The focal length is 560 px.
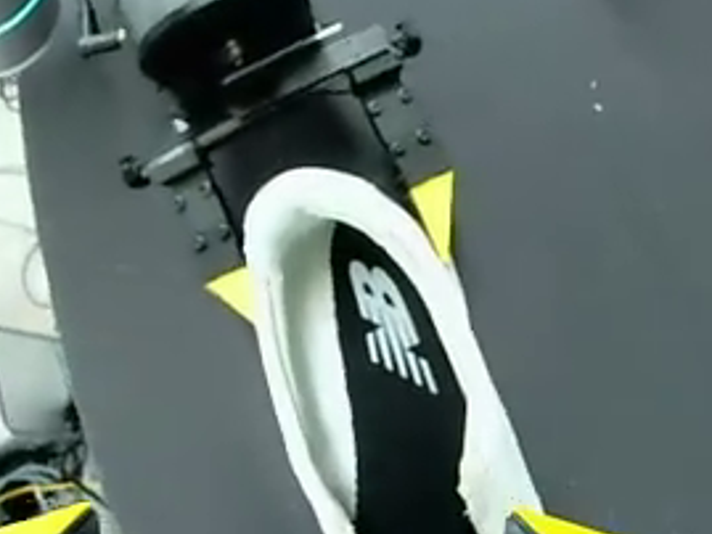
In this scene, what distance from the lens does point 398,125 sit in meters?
0.239

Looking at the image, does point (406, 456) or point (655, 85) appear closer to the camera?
point (406, 456)

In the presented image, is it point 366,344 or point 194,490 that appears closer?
point 366,344

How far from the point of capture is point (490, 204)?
281 millimetres

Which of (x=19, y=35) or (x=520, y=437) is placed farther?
(x=19, y=35)

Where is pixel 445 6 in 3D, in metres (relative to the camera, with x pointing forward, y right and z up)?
(0.314, 0.057, 0.160)

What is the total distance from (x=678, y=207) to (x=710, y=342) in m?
0.071

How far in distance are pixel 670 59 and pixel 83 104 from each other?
389 millimetres

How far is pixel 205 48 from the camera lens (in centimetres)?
18.6

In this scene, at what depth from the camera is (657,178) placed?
26.6cm

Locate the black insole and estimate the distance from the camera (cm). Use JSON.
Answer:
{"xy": [395, 413], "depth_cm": 22.7}

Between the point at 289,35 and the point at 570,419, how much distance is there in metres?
0.213

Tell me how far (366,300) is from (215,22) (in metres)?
0.125

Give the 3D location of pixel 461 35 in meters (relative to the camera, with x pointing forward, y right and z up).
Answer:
(0.307, 0.064, 0.137)

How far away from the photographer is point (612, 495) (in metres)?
0.236

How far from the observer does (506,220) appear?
278mm

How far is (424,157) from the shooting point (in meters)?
0.238

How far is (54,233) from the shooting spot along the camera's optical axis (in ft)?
1.114
